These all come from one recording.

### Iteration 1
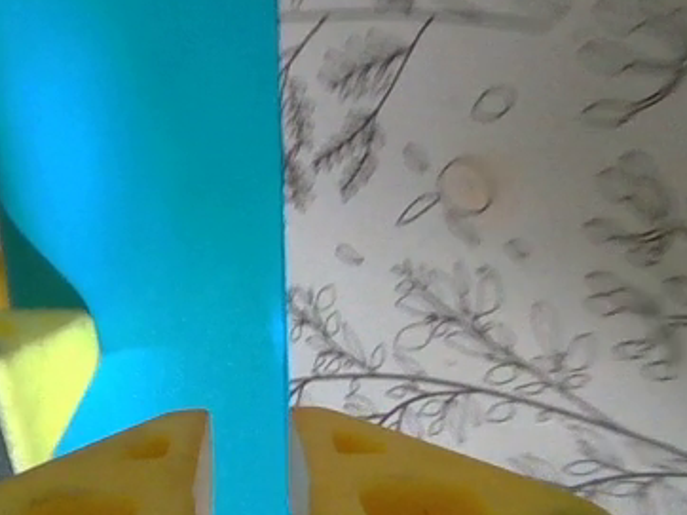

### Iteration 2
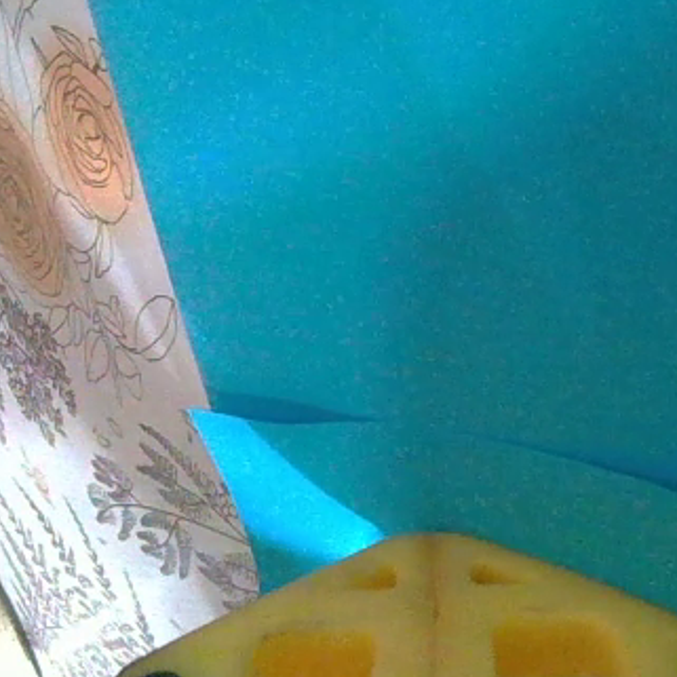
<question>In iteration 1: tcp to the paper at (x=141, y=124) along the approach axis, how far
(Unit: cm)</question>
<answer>7.6 cm</answer>
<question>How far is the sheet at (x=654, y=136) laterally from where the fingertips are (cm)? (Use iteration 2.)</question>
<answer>1.5 cm right</answer>
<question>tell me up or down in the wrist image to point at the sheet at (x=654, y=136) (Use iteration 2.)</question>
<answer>up</answer>
